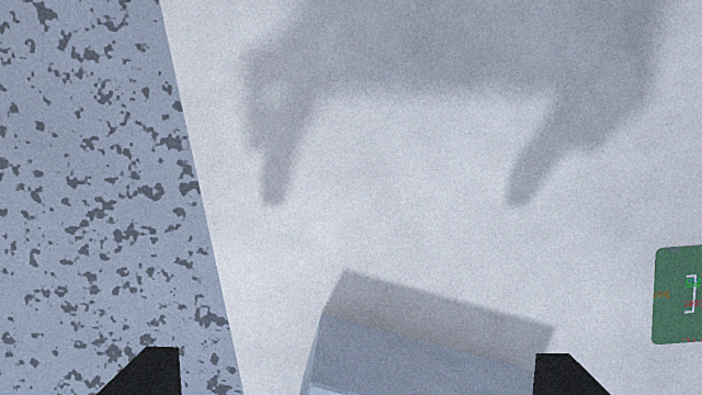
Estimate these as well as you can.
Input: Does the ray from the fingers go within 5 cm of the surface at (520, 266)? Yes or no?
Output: no
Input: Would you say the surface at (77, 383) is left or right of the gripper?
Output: left
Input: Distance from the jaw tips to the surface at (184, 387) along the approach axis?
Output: ~9.1 cm
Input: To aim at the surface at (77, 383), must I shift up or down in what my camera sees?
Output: down
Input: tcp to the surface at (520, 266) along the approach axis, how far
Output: ~9.4 cm
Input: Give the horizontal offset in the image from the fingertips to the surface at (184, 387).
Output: 9.5 cm to the left
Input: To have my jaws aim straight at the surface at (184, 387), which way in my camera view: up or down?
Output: down
